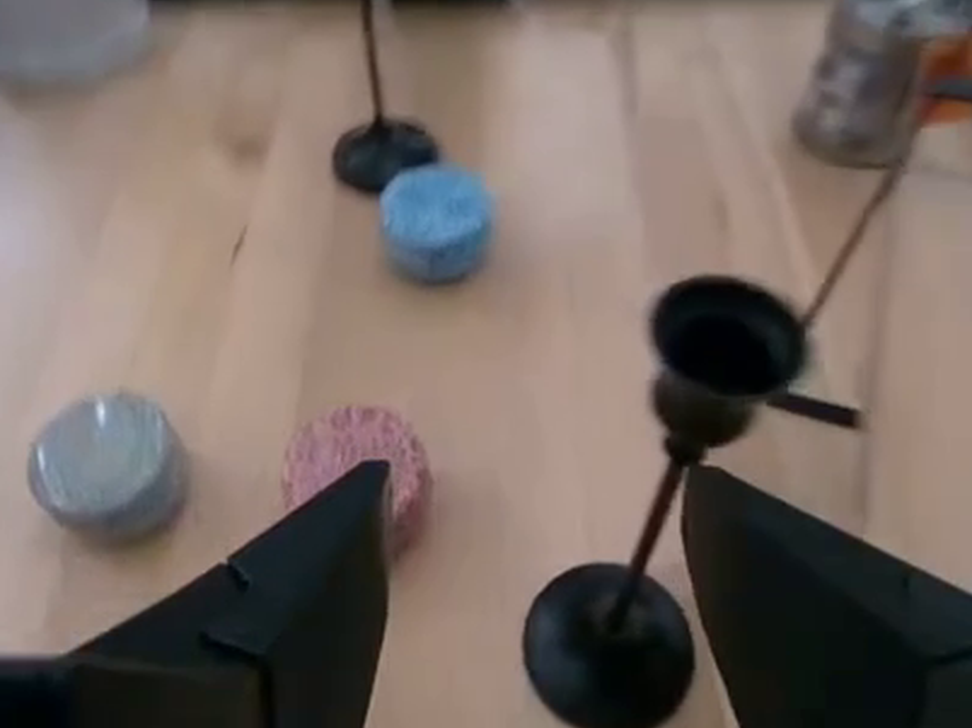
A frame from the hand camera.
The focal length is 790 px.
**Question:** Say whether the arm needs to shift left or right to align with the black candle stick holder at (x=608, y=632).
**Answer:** That's right.

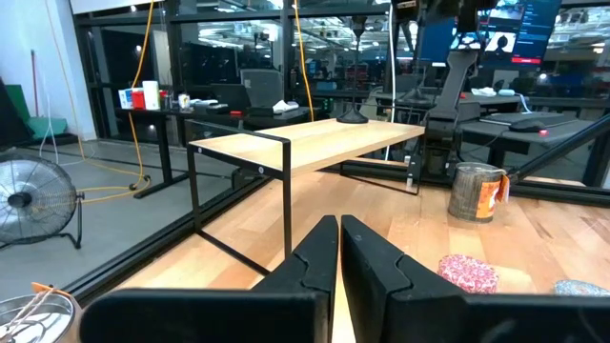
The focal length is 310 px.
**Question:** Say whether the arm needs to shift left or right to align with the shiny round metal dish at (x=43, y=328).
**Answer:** That's left.

